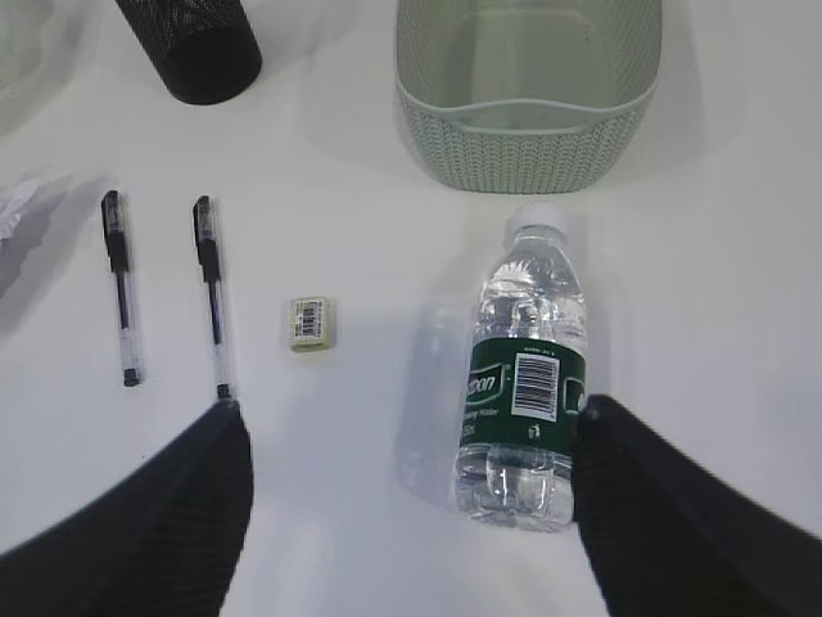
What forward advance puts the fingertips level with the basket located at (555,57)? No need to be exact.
Around 40 cm forward.
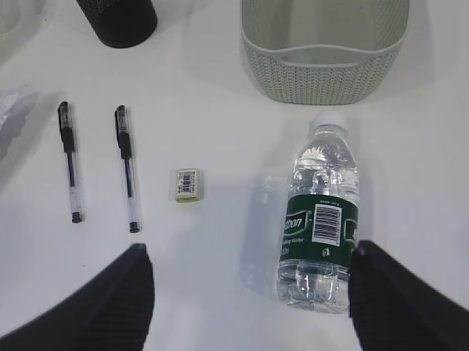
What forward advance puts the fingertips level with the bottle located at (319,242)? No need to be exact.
Around 14 cm forward.
